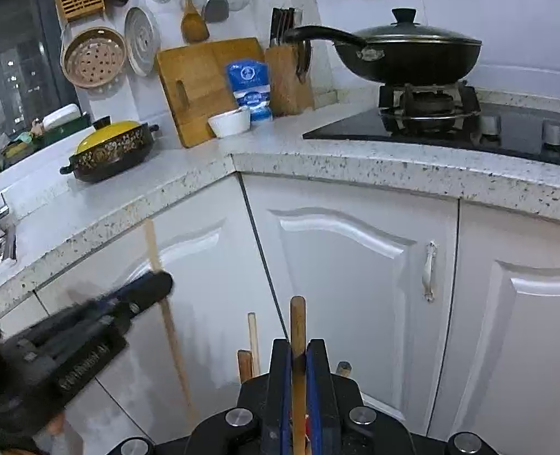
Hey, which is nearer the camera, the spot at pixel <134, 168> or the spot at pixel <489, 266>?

The nearer one is the spot at pixel <489, 266>.

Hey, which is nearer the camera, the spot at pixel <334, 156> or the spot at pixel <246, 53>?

The nearer one is the spot at pixel <334, 156>.

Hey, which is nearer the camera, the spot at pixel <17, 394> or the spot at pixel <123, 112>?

The nearer one is the spot at pixel <17, 394>.

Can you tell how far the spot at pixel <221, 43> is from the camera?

Roughly 0.880 m from the viewpoint.

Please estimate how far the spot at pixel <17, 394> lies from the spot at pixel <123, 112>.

Best guess: 1.092 m.

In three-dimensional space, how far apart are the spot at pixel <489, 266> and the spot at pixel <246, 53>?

The distance is about 0.904 m.

